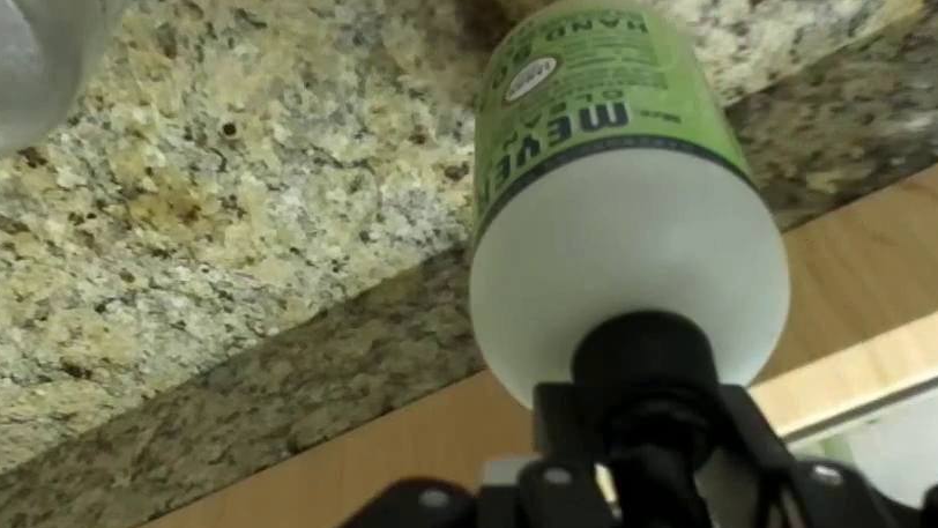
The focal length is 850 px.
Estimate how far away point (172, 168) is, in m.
0.33
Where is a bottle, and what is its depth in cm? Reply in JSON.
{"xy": [623, 215], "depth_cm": 17.1}
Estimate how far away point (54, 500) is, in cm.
40.3
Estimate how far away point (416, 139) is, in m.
0.33
